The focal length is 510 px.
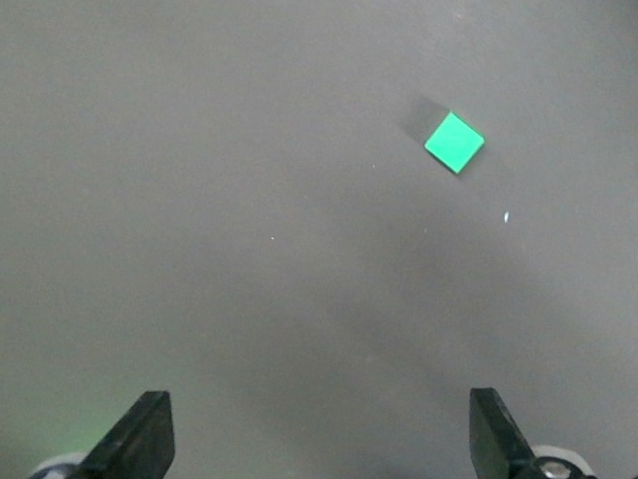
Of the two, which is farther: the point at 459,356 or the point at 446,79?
the point at 459,356

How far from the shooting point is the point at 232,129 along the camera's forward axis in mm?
486

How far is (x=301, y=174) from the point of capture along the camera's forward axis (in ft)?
1.588

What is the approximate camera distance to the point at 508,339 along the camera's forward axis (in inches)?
18.94

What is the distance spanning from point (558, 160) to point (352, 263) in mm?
208

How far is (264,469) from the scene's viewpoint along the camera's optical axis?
1.952 ft

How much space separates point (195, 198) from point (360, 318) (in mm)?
203

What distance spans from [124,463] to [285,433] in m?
0.477

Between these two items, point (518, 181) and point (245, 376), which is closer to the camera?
point (518, 181)

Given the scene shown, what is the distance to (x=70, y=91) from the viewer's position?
0.513 meters

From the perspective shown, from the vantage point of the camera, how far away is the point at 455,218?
18.12 inches

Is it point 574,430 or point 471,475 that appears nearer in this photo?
point 574,430

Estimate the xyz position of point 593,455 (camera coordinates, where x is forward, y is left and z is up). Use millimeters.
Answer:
(494, -276, -217)

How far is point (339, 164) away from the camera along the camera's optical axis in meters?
0.473

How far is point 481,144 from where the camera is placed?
1.387 ft

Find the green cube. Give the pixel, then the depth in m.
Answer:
(455, 144), 0.431 m

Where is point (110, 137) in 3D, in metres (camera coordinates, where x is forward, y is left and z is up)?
(0.518, 0.206, 0.101)

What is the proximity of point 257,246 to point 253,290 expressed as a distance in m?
0.049
